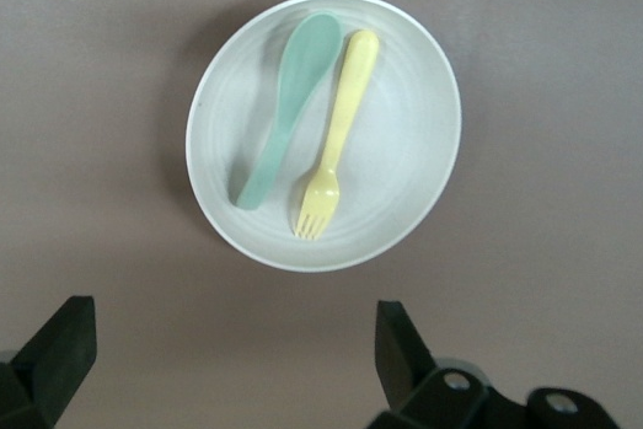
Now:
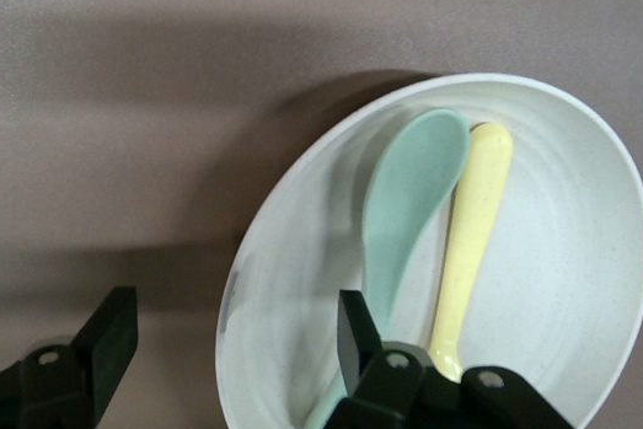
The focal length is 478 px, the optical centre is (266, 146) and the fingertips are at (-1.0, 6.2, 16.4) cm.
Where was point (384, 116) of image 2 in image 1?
[295, 16]
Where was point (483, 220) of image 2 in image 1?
[355, 90]
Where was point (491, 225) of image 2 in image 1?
[361, 94]
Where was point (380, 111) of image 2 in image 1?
[292, 10]
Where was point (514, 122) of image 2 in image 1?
[382, 32]
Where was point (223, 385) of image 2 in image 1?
[189, 160]
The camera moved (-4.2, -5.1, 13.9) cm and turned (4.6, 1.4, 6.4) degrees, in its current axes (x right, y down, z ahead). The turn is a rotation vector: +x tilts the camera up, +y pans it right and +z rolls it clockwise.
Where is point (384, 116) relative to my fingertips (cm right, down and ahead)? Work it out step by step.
In image 1: (295, 16)
Lens distortion: small
Corrected for the turn = (295, 16) rotated by (-4.6, -1.4, -6.4) degrees = (271, 55)
Parallax in x = 271 - 384 = -113 px
Pixels from centre = 271 - 266 = 5 px
Depth = (focal length × move right - pixels from centre × move ahead) / parallax = (478 × (-4.2) - 5 × 13.9) / (-113) = (-2007.6 - 69.5) / (-113) = -2077.1 / (-113) = 18.4 cm
Right of the camera = (x - centre x) × depth / focal length = (384 - 266) × 18.4 / 478 = 4.5 cm
Down from the camera = (y - centre y) × depth / focal length = (116 - 146) × 18.4 / 478 = -1.2 cm
Offset = (right, down, depth) - fingertips = (4.5, -1.2, 18.4) - (-1.0, 6.2, 16.4) = (5.5, -7.4, 2.0) cm
Between the fingers? no
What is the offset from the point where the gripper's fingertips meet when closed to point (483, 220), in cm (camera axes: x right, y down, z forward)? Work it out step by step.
In image 1: (355, 90)
Lens distortion: small
Corrected for the turn = (355, 90) rotated by (-4.6, -1.4, -6.4) degrees = (338, 120)
Parallax in x = 338 - 483 = -145 px
Pixels from centre = 338 - 266 = 72 px
Depth = (focal length × move right - pixels from centre × move ahead) / parallax = (478 × (-4.2) - 72 × 13.9) / (-145) = (-2007.6 - 1000.8) / (-145) = -3008.4 / (-145) = 20.7 cm
Right of the camera = (x - centre x) × depth / focal length = (483 - 266) × 20.7 / 478 = 9.4 cm
Down from the camera = (y - centre y) × depth / focal length = (220 - 146) × 20.7 / 478 = 3.2 cm
Offset = (right, down, depth) - fingertips = (9.4, 3.2, 20.7) - (-1.0, 6.2, 16.4) = (10.4, -3.0, 4.3) cm
Between the fingers? no
